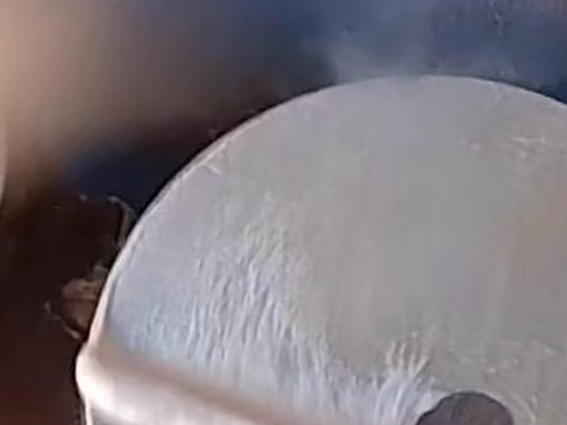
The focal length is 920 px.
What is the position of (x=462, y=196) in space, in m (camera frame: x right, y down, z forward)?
(0.111, -0.010, 0.566)

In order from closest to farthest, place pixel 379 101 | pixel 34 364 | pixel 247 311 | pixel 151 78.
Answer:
pixel 247 311
pixel 379 101
pixel 34 364
pixel 151 78

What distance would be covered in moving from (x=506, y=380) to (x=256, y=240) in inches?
6.97

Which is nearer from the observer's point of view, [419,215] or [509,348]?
[509,348]

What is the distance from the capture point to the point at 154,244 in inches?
23.37

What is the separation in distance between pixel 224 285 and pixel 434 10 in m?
0.48

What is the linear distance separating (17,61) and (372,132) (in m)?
0.44

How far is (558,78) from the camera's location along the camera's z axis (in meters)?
0.98

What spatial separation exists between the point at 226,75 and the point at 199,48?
0.130 feet

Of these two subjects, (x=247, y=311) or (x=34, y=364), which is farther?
(x=34, y=364)

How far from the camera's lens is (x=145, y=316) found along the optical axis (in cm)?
56.7

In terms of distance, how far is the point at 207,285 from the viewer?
569 millimetres

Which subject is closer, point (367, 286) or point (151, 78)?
point (367, 286)

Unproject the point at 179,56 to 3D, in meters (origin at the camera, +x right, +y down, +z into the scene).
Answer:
(-0.102, -0.154, 0.961)

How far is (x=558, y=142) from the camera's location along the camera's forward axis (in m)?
0.58

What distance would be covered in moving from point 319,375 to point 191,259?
11.6 centimetres

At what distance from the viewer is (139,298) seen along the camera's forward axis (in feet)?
1.89

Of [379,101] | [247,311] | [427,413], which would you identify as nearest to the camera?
[427,413]

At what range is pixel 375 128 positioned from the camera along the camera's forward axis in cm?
60.2

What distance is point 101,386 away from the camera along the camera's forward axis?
0.53 m

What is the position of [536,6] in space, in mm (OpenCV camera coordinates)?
(250, -204, 914)

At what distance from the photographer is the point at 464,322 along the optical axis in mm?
522

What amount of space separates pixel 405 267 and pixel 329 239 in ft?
0.17
